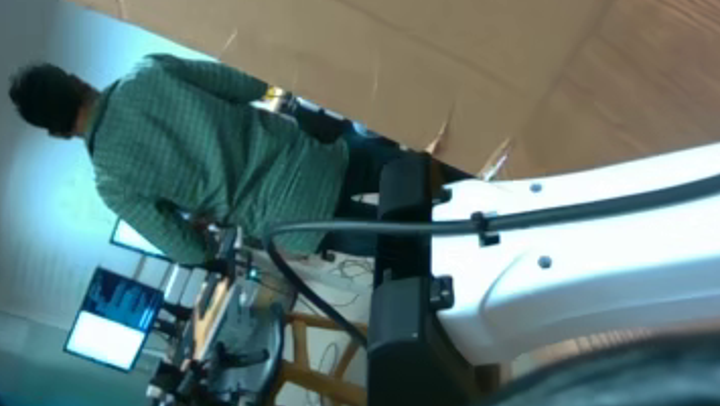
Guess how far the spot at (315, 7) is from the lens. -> about 0.878 meters
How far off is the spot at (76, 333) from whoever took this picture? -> about 2.706 meters
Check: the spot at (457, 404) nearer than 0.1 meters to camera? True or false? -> false
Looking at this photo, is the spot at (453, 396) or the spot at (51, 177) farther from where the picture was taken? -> the spot at (51, 177)
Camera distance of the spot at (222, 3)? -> about 0.860 meters
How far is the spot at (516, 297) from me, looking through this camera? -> about 0.238 meters
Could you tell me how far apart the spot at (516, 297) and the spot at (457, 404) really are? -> about 0.064 meters
